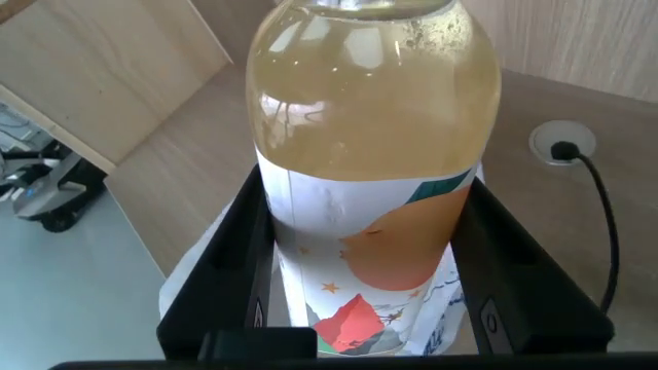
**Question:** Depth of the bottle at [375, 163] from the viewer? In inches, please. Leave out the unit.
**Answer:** 3.0

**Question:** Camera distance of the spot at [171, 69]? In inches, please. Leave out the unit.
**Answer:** 23.6

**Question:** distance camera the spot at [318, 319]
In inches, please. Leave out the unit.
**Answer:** 4.8

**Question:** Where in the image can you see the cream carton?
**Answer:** not found

